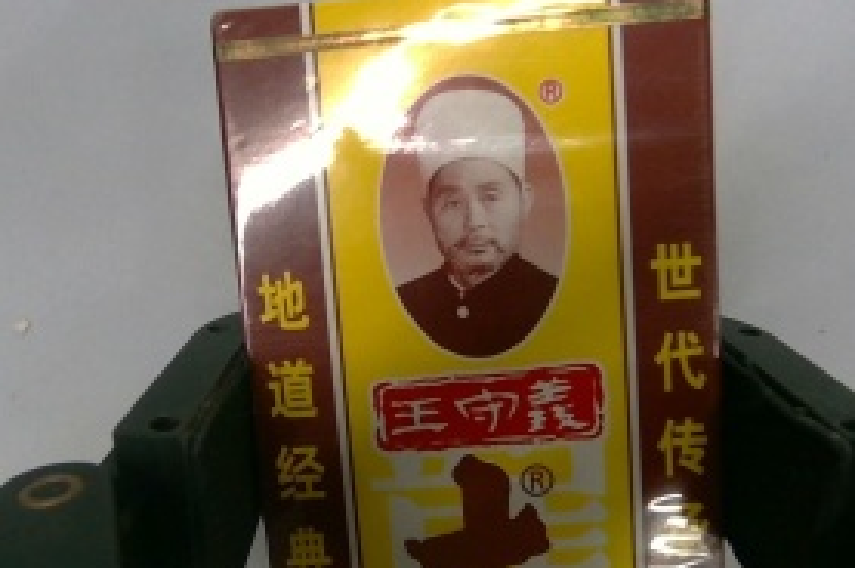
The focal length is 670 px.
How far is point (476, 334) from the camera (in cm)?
7.7
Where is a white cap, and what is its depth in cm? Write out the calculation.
Location: (470, 118)
Endpoints: (415, 135), (523, 135)
Apparent size = 523 - 415 = 108 px
Real size ≈ 1.2 cm
Distance = focal length * real size / apparent size = 670 * 1.2 / 108 = 7.4 cm
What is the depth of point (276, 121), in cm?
7.4
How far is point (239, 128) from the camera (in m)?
0.074
